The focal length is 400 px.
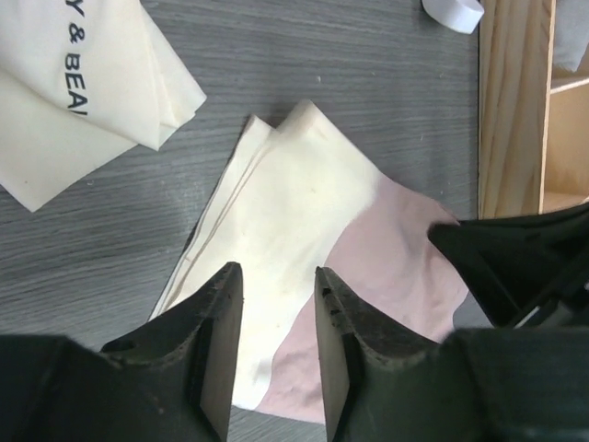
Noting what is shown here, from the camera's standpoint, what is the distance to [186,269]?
7.29 inches

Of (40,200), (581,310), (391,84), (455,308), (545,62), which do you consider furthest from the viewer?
(455,308)

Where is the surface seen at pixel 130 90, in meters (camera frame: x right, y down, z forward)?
(-0.062, -0.049, 0.148)

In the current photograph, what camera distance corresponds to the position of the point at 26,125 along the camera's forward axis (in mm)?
133

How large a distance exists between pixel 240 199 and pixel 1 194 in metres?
0.10

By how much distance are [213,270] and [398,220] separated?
0.465ft

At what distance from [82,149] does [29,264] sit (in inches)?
1.86

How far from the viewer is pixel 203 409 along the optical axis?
0.232 feet

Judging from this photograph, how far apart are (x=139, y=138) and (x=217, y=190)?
0.04 metres

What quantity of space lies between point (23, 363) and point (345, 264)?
0.739ft

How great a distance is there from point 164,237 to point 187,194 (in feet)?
0.07

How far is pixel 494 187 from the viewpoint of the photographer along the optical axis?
331 mm

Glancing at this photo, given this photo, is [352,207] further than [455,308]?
No

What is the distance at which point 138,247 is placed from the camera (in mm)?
170

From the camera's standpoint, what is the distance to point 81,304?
0.16 meters

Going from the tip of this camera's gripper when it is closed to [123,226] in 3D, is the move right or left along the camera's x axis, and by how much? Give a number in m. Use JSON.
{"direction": "left", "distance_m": 0.065}

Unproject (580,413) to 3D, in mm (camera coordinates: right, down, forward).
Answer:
(22, 15, 30)

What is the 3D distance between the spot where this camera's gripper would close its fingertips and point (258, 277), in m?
0.07

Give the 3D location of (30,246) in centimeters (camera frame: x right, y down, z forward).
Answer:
(-9.8, 0.9, 14.4)

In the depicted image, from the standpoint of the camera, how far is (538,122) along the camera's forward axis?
0.955 ft

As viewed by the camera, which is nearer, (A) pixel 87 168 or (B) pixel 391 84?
(A) pixel 87 168

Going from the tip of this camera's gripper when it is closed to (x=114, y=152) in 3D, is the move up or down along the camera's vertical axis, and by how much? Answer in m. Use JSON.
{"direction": "up", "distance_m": 0.046}

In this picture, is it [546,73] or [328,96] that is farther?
[546,73]

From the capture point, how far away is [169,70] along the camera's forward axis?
15.9cm

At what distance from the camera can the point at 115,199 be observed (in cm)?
16.0

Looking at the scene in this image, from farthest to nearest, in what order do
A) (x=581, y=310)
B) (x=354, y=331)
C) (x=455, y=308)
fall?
(x=455, y=308) → (x=581, y=310) → (x=354, y=331)

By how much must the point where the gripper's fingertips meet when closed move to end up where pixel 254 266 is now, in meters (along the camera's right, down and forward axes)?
(-0.014, 0.005, 0.059)
